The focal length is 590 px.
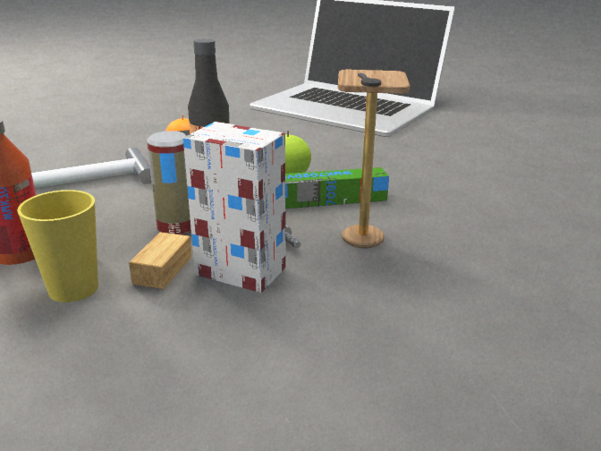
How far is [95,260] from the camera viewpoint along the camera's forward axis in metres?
0.672

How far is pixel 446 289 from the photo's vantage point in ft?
2.280

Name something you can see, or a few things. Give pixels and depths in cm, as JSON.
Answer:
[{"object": "block", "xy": [160, 260], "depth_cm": 68.8}, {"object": "box", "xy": [333, 187], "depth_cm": 88.5}, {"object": "can", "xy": [169, 182], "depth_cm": 76.6}, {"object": "laptop", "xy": [368, 47], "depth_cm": 141.3}]

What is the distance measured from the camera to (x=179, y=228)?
2.620 ft

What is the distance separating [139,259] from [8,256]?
177mm

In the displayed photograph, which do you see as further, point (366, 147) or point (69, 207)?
point (366, 147)

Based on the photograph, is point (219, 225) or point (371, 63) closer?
point (219, 225)

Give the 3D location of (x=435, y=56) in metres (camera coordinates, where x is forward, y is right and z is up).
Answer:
(1.331, 0.306, 0.380)

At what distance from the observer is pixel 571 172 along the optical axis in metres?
1.025

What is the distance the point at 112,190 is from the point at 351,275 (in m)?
0.437

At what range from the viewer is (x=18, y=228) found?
0.723 meters

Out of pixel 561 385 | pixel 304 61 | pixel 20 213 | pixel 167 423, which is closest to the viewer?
pixel 167 423

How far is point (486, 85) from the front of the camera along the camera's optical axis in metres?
1.567

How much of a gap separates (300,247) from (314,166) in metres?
0.288

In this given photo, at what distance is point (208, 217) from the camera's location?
0.672 metres

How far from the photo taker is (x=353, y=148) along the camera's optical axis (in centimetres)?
112.1

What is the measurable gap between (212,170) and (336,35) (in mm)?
928

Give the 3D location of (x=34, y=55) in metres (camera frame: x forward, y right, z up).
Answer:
(1.835, -0.817, 0.520)
